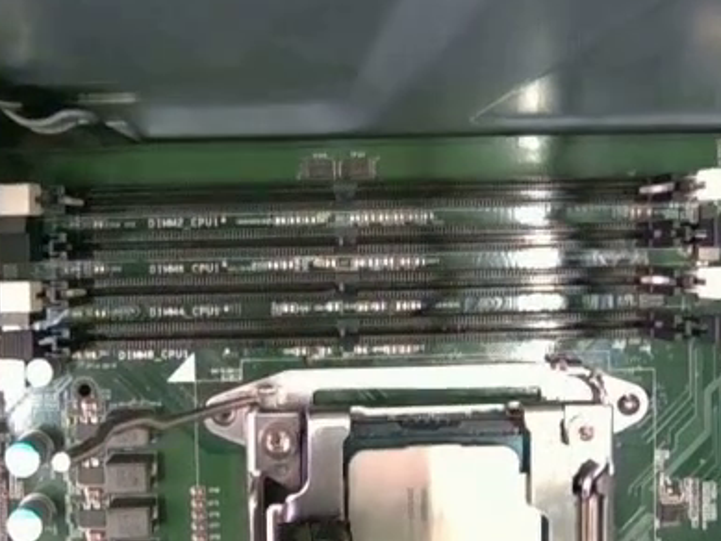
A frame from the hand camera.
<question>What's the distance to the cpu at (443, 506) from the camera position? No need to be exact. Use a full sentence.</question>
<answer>The cpu at (443, 506) appears at a camera distance of 169 millimeters.</answer>
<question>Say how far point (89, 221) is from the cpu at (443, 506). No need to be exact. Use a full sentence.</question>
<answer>The 3D distance between point (89, 221) and the cpu at (443, 506) comes to 103 millimeters.</answer>
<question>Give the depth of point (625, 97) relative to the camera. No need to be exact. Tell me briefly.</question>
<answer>The distance between the lens and point (625, 97) is 149 millimeters.</answer>
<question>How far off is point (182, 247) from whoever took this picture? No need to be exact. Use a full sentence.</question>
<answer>In this image, the depth of point (182, 247) is roughly 166 millimeters.</answer>
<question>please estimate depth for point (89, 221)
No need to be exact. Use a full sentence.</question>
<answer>From the look of it, point (89, 221) is 161 millimeters from the camera.</answer>
